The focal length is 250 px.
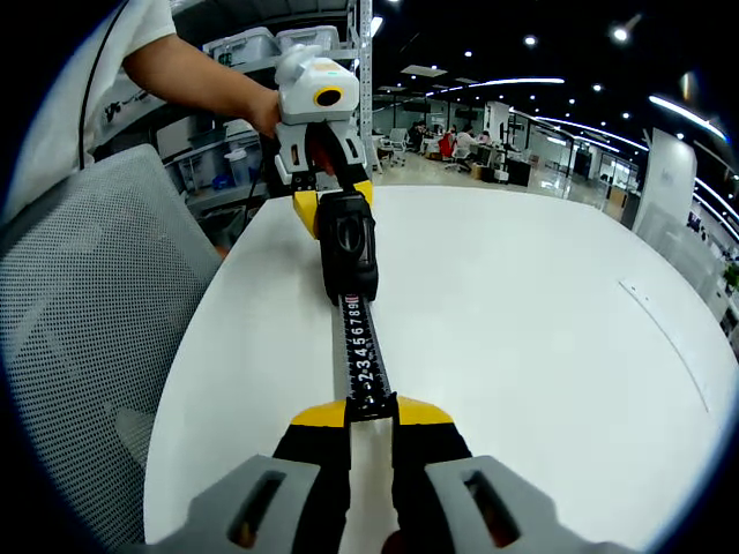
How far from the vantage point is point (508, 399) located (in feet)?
0.435

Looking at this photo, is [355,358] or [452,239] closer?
[355,358]

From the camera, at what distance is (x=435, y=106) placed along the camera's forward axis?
479.4 centimetres

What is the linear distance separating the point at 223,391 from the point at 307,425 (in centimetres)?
10.3

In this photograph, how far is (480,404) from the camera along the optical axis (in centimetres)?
13.3

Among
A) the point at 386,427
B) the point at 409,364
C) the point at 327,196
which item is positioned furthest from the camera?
the point at 327,196

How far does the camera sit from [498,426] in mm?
119

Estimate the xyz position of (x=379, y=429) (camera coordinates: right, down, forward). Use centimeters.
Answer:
(0.3, 8.4, 12.4)

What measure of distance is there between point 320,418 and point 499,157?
191.89 inches

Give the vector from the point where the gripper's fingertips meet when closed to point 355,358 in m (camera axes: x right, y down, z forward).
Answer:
(-0.015, -0.018, 0.014)

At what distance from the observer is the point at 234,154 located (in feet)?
2.766

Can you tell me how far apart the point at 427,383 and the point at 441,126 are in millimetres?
6507

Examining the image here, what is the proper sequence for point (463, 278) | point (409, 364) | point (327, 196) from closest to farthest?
point (409, 364) → point (327, 196) → point (463, 278)

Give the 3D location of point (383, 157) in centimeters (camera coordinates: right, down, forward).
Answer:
(19.0, -252.6, 437.1)

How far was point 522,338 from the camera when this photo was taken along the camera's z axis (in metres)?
0.175

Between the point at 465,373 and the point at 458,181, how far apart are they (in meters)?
4.020

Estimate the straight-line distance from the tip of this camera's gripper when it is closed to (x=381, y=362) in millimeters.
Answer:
20

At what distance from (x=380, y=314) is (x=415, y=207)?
0.283 metres

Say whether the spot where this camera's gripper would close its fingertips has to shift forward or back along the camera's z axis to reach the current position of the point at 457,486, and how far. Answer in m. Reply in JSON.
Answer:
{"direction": "back", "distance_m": 0.081}

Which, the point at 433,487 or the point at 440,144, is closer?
the point at 433,487

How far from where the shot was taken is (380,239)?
1.034ft

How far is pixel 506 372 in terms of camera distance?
0.151 metres

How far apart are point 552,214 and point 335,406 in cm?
62.6

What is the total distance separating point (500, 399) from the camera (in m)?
0.134

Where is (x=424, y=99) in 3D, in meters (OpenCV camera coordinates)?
(1.249, -4.633, 4.724)

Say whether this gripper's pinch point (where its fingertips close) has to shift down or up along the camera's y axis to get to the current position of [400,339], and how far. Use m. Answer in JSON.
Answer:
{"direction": "up", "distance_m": 0.020}
